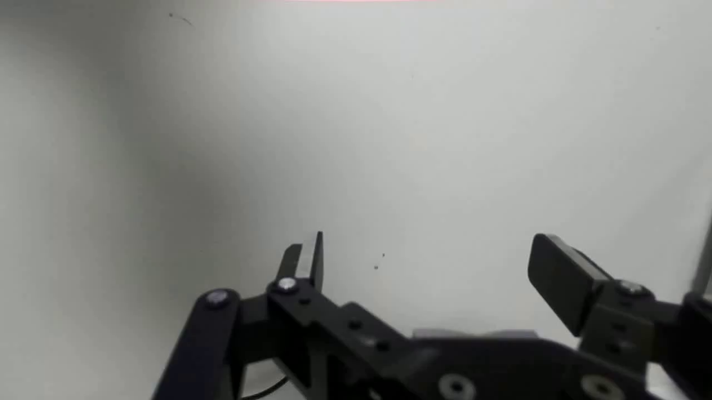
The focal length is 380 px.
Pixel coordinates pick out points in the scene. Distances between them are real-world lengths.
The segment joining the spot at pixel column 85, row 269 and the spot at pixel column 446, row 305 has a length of 41 cm.
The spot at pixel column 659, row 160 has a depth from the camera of 37 cm.
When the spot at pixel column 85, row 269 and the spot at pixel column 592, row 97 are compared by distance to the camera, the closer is the spot at pixel column 592, row 97.
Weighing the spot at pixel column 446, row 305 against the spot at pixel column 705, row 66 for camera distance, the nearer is the spot at pixel column 705, row 66.
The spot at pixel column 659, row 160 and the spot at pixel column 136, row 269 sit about 55 cm from each other.
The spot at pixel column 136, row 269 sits 42 cm from the camera.
